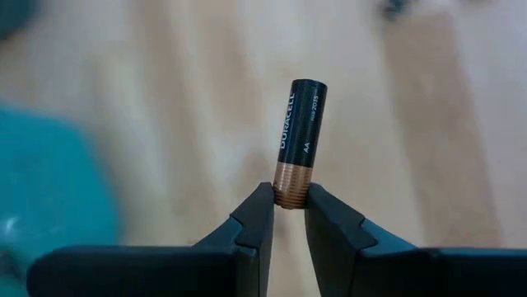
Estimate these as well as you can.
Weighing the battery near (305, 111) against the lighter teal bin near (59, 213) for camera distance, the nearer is the battery.
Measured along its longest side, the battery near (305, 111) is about 4.8 cm.
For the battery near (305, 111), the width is 1.3 cm.
